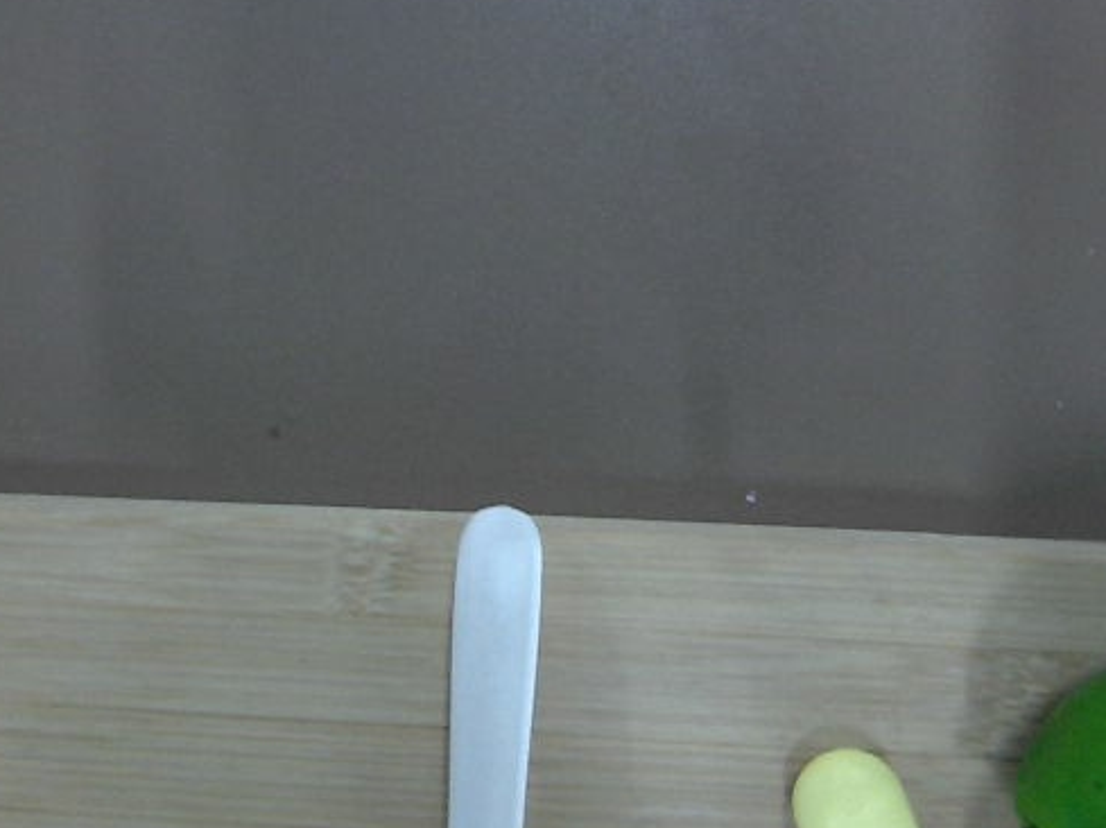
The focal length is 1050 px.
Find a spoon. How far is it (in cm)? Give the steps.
Pixel: (498, 566)
Endpoints: (452, 696), (533, 700)
Size in pixels = √((533 − 452)² + (700 − 696)²) = 81 px
Real size ≈ 1.6 cm
Distance from the camera = focal length × real size / size in pixels = 1050 × 1.6 / 81 = 20.7 cm
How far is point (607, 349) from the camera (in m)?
0.231
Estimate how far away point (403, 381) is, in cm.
23.3
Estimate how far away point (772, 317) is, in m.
0.230
